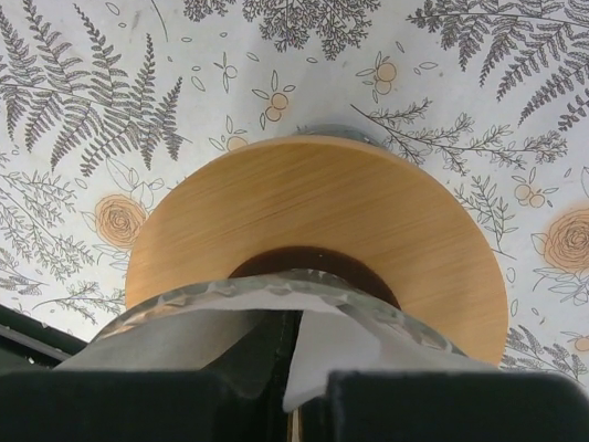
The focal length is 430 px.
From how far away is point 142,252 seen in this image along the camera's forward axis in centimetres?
13.2

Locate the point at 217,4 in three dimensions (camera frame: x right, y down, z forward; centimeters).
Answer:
(-4.1, -11.6, 23.7)

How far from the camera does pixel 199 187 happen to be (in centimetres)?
12.2

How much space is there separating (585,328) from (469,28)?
0.670 ft

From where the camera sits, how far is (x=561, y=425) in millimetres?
30

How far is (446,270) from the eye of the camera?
0.124 meters

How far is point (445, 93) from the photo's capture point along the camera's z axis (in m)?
0.237

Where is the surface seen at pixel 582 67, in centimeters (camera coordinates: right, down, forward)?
(14.9, -7.9, 22.4)

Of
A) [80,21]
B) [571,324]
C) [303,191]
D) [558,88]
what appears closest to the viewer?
[303,191]

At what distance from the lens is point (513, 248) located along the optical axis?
0.263m

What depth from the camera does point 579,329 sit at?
0.277 meters

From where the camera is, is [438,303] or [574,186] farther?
[574,186]

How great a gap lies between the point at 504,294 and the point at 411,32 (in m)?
0.158

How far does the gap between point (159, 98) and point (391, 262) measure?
19.2cm

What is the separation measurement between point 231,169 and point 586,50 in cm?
20.8

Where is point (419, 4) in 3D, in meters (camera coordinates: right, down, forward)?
(0.064, -0.110, 0.224)

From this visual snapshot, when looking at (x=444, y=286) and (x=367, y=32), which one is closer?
(x=444, y=286)

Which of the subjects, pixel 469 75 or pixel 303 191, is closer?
pixel 303 191

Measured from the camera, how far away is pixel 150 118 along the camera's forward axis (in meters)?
0.264

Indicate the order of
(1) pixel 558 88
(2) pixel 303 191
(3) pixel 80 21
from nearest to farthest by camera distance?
1. (2) pixel 303 191
2. (1) pixel 558 88
3. (3) pixel 80 21

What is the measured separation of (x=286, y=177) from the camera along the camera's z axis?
0.389ft

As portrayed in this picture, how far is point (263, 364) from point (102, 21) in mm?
242

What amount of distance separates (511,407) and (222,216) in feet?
0.334
